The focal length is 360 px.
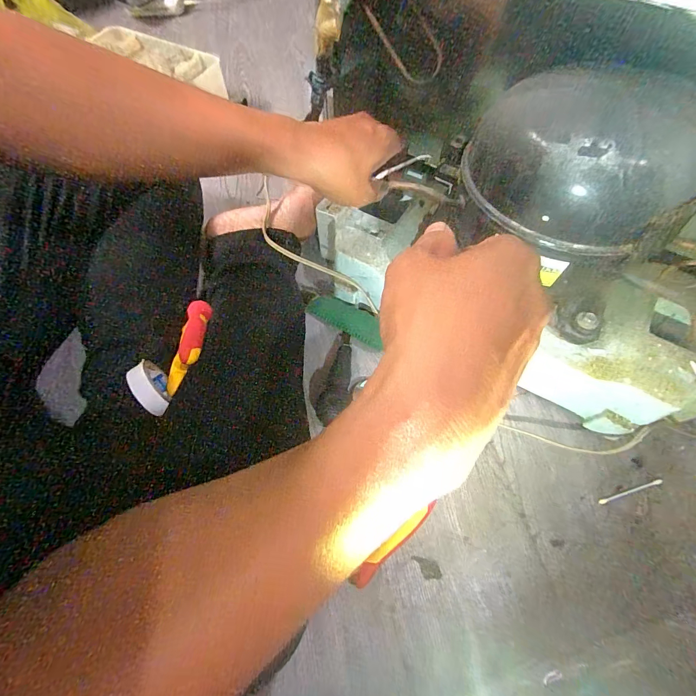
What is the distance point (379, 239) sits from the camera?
407 millimetres

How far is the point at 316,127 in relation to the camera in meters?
0.31

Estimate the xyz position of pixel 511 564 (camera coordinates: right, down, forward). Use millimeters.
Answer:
(157, 206, 346)

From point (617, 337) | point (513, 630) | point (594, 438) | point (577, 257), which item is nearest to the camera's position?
point (577, 257)

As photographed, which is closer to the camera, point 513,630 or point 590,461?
point 513,630

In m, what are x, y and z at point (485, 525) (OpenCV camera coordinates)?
(0.138, 0.178, 0.363)

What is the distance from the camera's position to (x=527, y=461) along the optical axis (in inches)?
15.35

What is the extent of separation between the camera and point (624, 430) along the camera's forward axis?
0.36 meters

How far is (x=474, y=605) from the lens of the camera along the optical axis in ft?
1.07

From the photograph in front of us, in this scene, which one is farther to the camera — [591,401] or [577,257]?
[591,401]

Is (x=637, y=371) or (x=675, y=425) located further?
(x=675, y=425)

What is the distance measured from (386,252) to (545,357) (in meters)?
0.20

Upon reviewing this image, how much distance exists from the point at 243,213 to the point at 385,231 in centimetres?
18.2

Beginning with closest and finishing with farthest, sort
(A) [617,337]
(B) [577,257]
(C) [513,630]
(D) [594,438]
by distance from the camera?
(B) [577,257], (C) [513,630], (A) [617,337], (D) [594,438]

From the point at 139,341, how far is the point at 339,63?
32.1 centimetres

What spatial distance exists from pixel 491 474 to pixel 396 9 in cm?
41.5

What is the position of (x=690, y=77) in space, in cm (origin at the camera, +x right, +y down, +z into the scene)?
(24.0, -18.9, 25.4)

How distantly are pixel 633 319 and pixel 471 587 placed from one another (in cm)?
31.7

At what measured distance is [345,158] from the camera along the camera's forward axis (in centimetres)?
30.9

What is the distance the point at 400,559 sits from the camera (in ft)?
1.14

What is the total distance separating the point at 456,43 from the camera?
0.27 meters

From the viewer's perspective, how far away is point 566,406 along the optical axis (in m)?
0.40

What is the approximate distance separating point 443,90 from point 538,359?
26.0 cm
